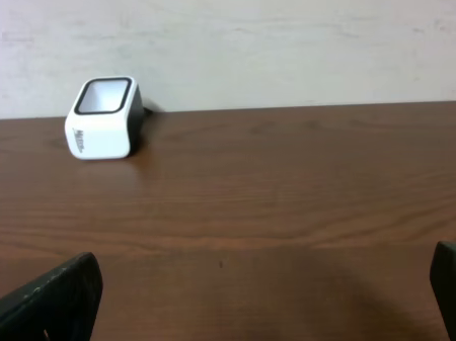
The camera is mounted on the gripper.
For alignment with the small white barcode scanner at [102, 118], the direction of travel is left.
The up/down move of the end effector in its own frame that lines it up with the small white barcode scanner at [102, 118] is 6.6 centimeters down.
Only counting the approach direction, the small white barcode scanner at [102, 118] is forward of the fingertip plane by 35.3 centimeters.
